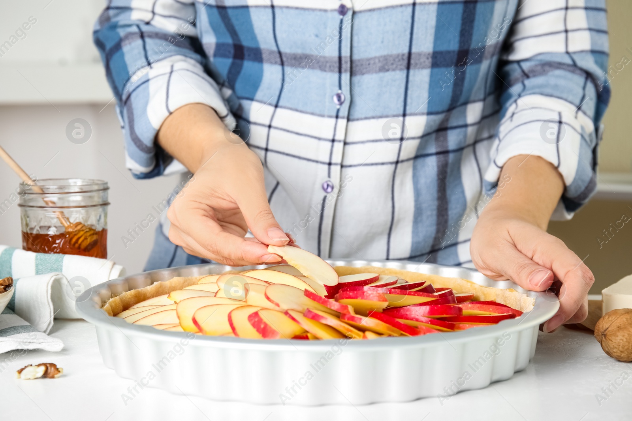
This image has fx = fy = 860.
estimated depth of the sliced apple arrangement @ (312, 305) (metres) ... 0.523
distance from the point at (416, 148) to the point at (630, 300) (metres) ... 0.262
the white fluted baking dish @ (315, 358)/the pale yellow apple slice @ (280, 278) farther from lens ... pale yellow apple slice
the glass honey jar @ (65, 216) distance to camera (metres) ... 0.748
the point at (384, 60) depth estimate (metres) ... 0.763
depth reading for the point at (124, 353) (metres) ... 0.501
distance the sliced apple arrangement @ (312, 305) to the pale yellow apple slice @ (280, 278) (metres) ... 0.076
